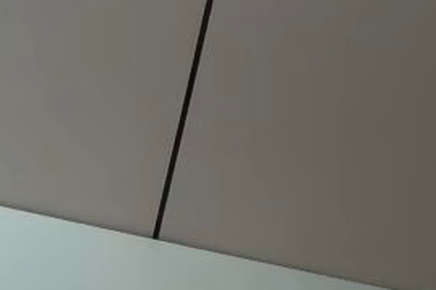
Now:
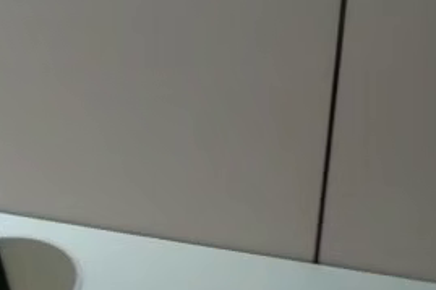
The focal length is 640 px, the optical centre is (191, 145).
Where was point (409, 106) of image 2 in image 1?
[264, 84]
